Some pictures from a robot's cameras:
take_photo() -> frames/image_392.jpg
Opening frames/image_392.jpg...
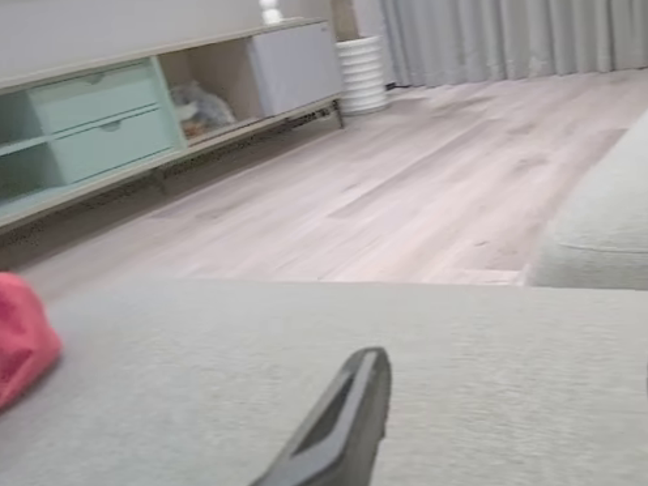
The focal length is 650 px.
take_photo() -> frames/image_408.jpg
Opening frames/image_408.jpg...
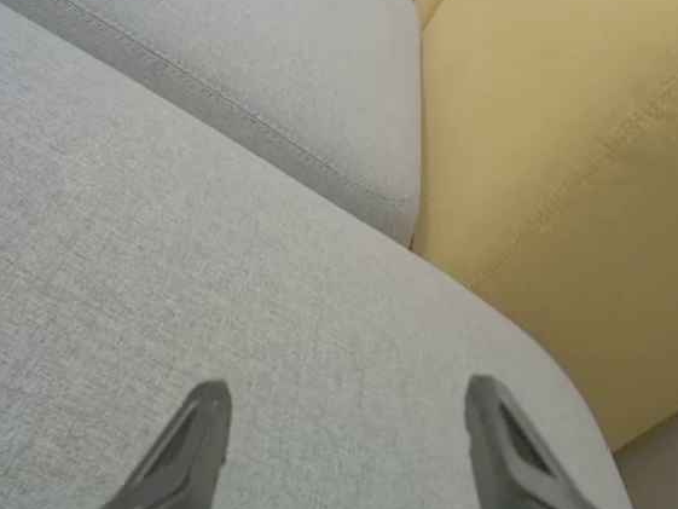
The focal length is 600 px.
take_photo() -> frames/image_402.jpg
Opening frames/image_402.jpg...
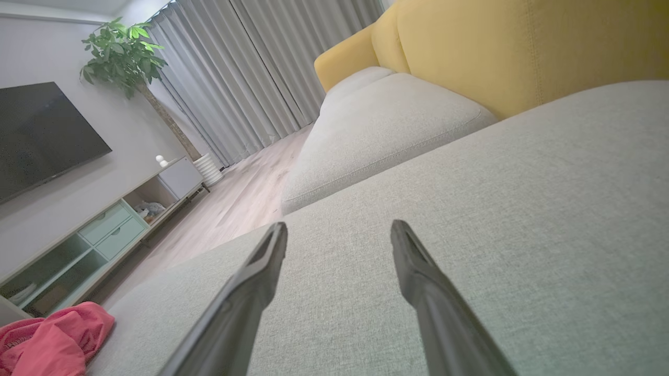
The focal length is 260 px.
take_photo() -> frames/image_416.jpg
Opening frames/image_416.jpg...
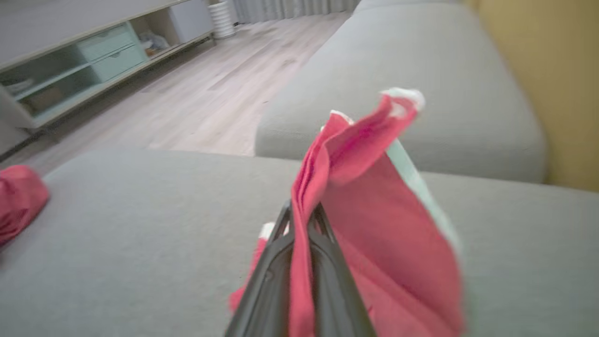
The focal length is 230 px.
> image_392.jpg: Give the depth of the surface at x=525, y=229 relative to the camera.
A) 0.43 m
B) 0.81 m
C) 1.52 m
C) 1.52 m
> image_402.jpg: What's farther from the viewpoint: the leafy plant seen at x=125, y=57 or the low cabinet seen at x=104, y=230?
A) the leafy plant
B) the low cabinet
A) the leafy plant
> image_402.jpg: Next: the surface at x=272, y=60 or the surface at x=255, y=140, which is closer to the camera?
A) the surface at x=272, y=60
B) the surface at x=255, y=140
A) the surface at x=272, y=60
